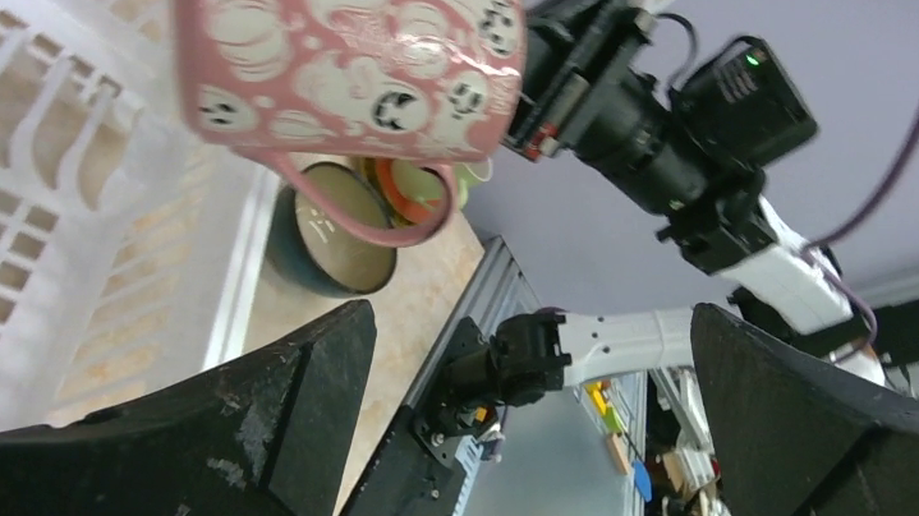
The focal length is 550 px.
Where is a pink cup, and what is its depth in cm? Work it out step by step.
Pixel: (350, 36)
Opposite edges: (180, 91), (519, 91)
Apparent span = 519 - 180 = 339 px
Actual span: about 11.8 cm
Distance = focal length * actual span / apparent span = 550 * 11.8 / 339 = 19.1 cm
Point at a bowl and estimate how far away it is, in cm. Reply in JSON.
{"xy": [306, 263], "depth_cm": 45.0}
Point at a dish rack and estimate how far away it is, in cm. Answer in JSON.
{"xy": [125, 211], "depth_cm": 34.2}
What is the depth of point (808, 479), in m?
0.09
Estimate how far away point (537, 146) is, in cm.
28.7
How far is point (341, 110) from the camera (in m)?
0.20
